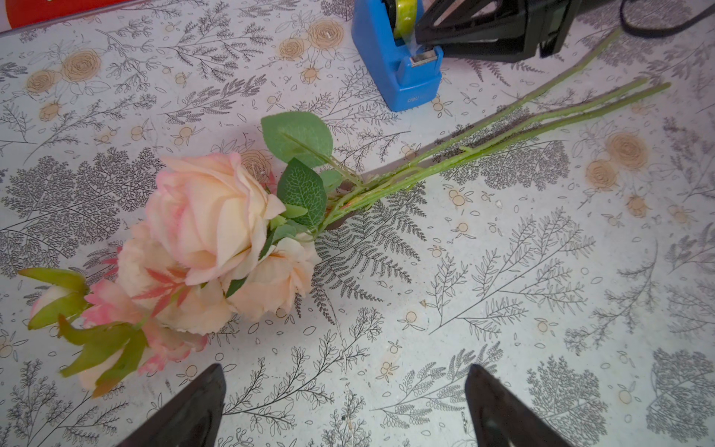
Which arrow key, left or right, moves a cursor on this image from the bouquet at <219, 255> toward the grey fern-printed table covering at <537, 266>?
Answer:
right
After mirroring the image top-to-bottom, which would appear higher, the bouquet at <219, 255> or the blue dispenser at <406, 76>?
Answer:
the bouquet
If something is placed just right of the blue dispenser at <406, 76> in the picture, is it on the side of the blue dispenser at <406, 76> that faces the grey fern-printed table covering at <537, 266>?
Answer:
yes
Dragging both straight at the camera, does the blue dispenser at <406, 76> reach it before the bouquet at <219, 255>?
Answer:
no
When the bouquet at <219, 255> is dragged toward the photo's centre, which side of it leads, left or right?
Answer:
right
